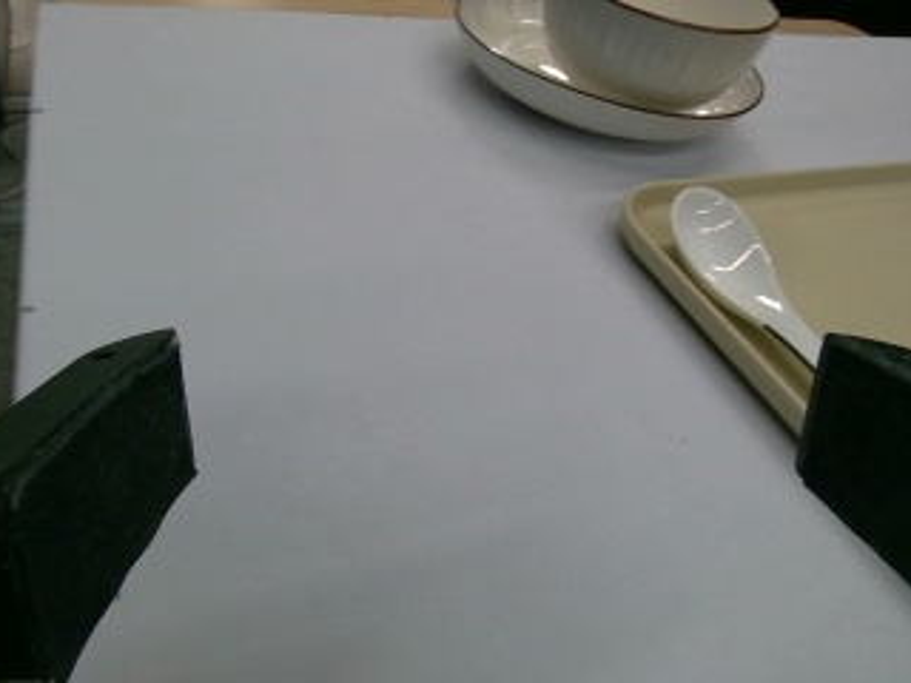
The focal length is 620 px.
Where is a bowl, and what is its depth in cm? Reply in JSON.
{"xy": [667, 49], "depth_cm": 27.4}
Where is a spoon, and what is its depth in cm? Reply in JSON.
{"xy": [715, 234], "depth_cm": 24.7}
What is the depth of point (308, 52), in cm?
34.6
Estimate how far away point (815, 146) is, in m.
0.380
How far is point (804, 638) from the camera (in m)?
0.158
